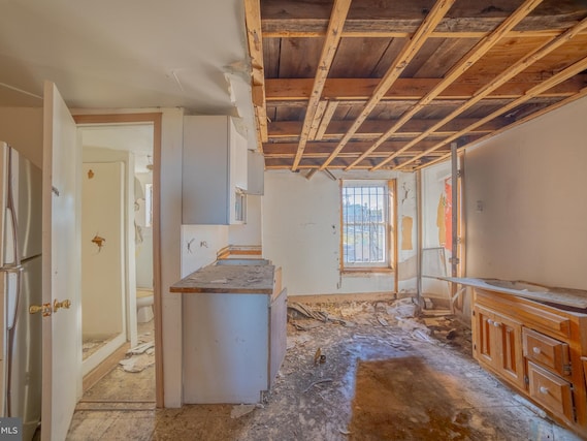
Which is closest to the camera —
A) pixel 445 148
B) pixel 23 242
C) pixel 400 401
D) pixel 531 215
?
pixel 23 242

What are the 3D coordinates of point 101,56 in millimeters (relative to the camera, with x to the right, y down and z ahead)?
(-972, -827, 1211)

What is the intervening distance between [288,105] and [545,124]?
7.27ft

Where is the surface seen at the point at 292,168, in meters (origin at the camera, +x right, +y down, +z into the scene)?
(-0.03, -0.82, 3.99)

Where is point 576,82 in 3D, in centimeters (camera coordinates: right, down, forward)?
(207, -102, 196)

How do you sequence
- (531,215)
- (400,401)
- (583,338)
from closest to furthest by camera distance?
(583,338), (400,401), (531,215)

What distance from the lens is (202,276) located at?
1890mm

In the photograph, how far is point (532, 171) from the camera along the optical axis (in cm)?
239

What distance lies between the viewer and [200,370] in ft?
6.04

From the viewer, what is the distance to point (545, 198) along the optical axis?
2.29m

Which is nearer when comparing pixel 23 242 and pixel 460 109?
pixel 23 242

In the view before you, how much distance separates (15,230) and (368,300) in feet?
14.2

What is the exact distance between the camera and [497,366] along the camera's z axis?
6.89ft

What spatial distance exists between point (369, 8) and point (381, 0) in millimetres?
63

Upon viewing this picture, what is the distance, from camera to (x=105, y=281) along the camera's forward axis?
8.25 ft

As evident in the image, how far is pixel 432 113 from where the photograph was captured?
8.04 ft

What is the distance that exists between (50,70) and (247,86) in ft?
3.57

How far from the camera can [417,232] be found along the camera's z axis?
4396 mm

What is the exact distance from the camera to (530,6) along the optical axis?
1.11 m

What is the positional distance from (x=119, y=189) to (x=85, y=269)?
899 mm

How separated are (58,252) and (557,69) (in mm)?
3317

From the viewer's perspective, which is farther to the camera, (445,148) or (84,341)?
(445,148)

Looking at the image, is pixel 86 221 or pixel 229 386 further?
pixel 86 221
